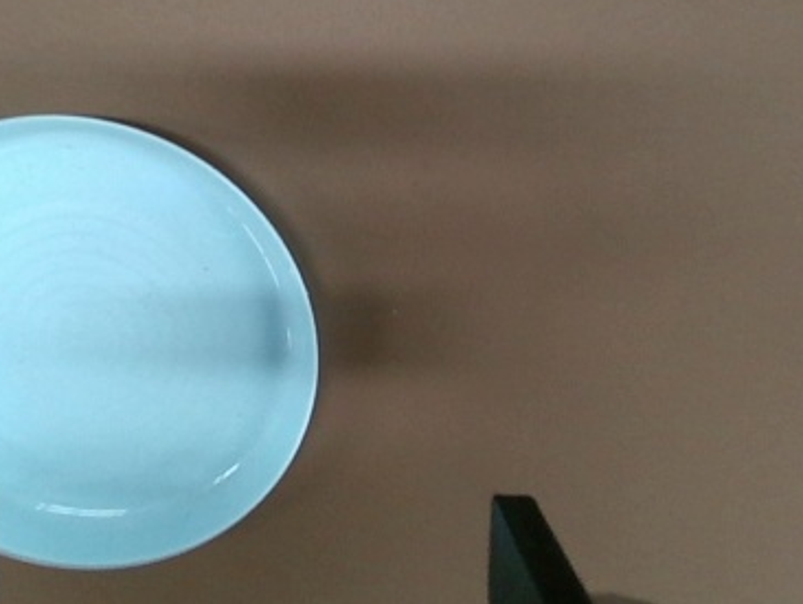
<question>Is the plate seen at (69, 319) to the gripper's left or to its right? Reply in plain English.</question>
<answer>Aligning the TCP with the plate seen at (69, 319) requires a shift to the left.</answer>
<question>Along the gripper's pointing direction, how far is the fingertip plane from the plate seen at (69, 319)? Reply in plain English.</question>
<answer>Along the gripper's pointing direction, the plate seen at (69, 319) lies ahead of the fingertips by 0.168 m.</answer>
